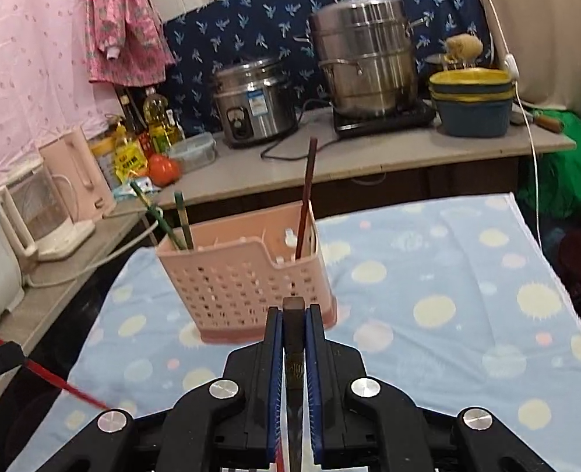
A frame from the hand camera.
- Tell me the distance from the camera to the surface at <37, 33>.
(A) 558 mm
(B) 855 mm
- (B) 855 mm
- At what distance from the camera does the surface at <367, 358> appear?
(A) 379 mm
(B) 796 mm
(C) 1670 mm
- (A) 379 mm
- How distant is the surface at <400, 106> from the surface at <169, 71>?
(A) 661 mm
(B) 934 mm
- (B) 934 mm
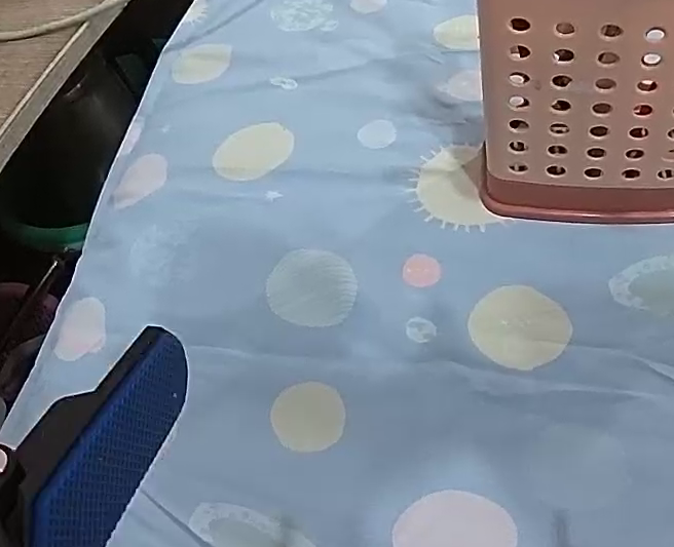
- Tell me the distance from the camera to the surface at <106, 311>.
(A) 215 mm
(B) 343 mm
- (B) 343 mm
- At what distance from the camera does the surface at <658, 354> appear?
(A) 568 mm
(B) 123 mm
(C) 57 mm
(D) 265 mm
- (D) 265 mm
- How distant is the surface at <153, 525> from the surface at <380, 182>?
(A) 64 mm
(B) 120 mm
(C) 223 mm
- (C) 223 mm
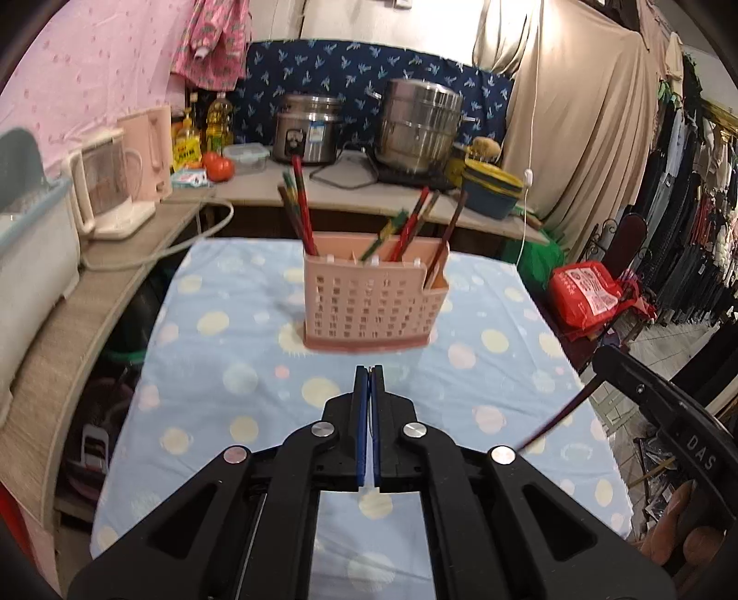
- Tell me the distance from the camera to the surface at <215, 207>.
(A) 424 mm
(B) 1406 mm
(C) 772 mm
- (C) 772 mm
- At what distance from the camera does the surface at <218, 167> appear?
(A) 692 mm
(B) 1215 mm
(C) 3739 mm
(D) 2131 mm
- (A) 692 mm
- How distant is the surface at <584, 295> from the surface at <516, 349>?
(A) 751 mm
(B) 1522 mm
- (A) 751 mm
